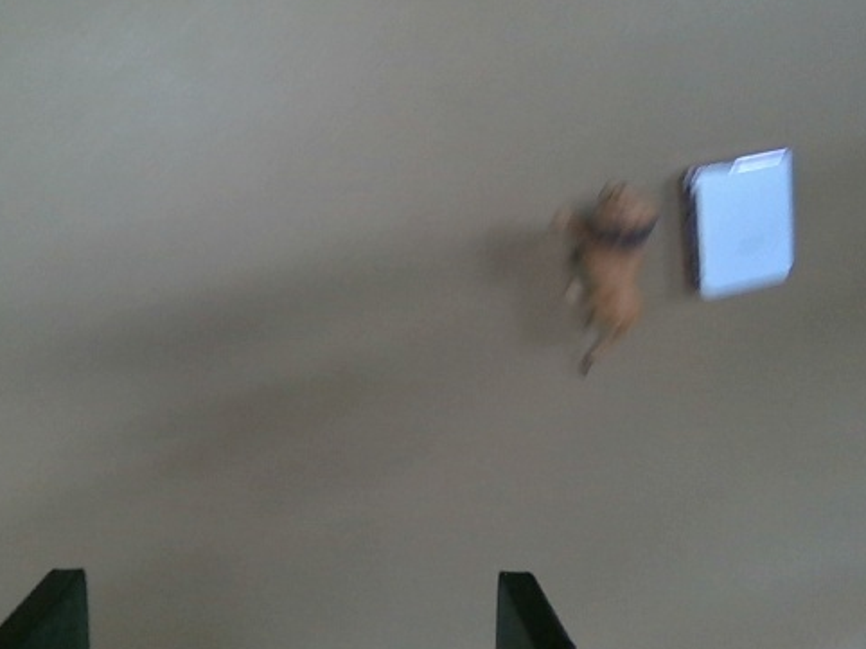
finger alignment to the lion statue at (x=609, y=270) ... right: 19.2 centimeters, up: 7.1 centimeters
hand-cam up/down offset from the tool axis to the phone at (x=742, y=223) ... up: 10.3 centimeters
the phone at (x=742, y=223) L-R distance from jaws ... right: 27.9 centimeters
